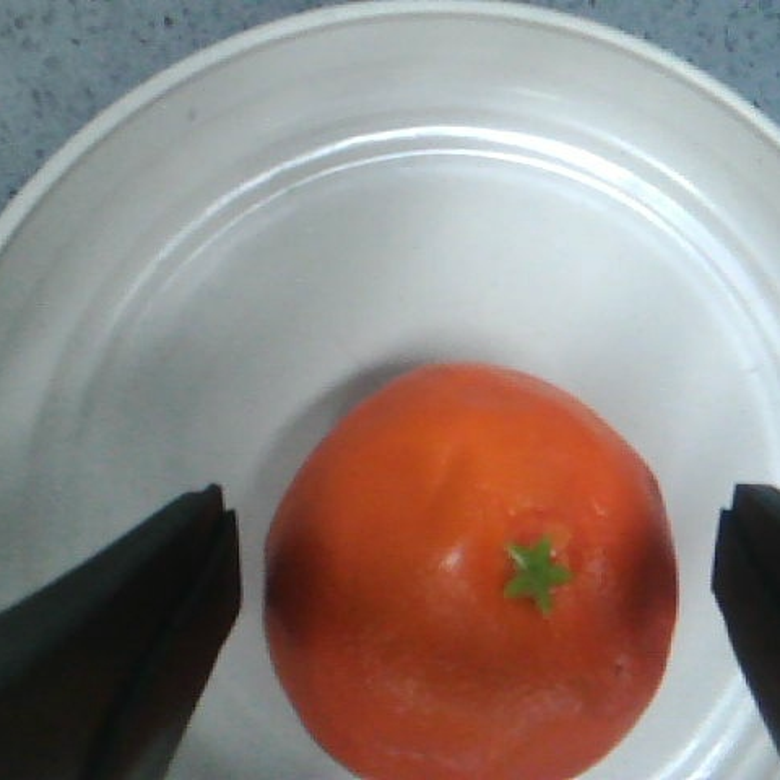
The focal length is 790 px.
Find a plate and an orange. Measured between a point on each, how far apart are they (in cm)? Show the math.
Plate: pixel (364, 190), depth ≈ 17.5 cm
Orange: pixel (472, 589), depth ≈ 11.0 cm
Difference across the image ≈ 7.2 cm
Depth difference = 17.5 - 11.0 = 6.5 cm
Distance = sqrt(difference across the image^2 + depth difference^2) = sqrt(7.2^2 + 6.5^2) = 9.7 cm
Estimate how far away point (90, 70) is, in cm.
16.9
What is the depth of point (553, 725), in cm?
11.1
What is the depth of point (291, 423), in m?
0.17
